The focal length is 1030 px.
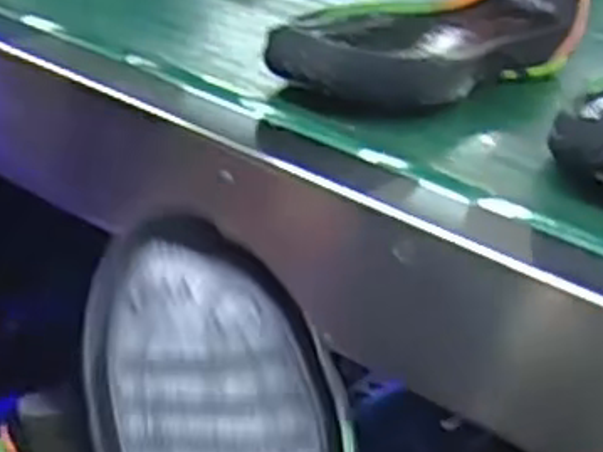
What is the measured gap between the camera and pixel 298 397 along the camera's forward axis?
15.67 inches

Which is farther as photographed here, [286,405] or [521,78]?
[521,78]

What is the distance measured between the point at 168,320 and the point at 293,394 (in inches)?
2.22

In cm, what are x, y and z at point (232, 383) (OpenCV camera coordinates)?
(-2.7, 6.1, 39.7)

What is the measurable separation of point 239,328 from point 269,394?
2.9 cm

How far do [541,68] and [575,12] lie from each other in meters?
0.053

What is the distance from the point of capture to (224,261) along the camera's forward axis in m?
0.418

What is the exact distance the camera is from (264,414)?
393mm

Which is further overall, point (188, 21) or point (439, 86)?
point (188, 21)

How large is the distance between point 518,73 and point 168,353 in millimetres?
324

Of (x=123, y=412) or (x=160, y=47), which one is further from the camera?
(x=160, y=47)

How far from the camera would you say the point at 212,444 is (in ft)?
1.261

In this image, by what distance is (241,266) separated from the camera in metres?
0.418

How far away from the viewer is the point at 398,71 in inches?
20.02

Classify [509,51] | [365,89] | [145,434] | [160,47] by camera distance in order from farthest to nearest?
[160,47] → [509,51] → [365,89] → [145,434]

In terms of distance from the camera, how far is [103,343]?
0.390 meters

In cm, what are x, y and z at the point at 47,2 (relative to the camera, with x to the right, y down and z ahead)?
(-19.4, -17.0, 81.3)

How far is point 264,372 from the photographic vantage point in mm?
402

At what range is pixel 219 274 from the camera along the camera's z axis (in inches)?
16.39

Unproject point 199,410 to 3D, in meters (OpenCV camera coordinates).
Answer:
(-0.039, 0.070, 0.390)

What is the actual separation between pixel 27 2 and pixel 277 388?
0.510m

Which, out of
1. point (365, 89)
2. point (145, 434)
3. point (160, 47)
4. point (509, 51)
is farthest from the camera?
point (160, 47)

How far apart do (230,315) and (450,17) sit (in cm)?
33.2
